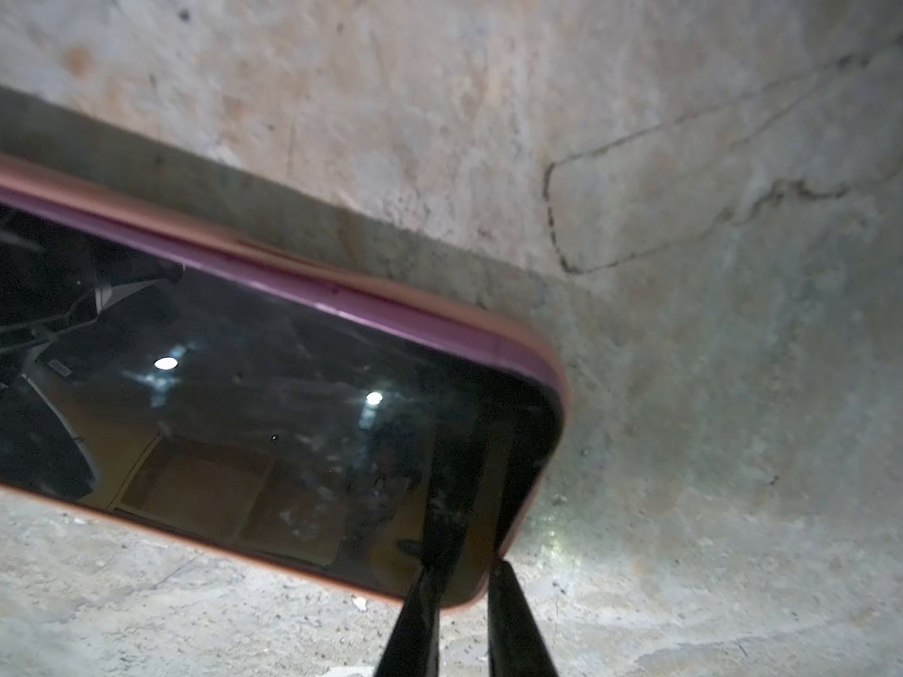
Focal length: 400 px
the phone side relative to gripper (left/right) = left
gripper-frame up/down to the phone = up: 1.7 inches
